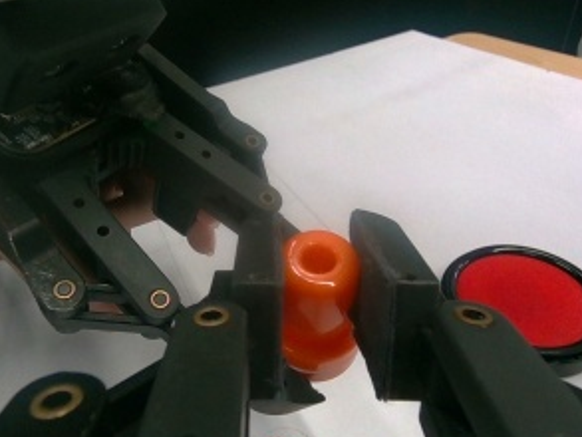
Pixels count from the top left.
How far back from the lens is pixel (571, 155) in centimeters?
30.3 cm
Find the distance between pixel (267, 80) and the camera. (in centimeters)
47.5 cm
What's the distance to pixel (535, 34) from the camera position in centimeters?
106.3 cm
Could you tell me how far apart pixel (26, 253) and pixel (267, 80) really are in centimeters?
41.1 cm
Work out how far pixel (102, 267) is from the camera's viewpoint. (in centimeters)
10.6 cm
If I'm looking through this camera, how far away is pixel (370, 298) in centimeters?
8.0 cm
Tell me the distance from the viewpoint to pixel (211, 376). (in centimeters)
5.4 cm
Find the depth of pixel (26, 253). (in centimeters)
9.8 cm
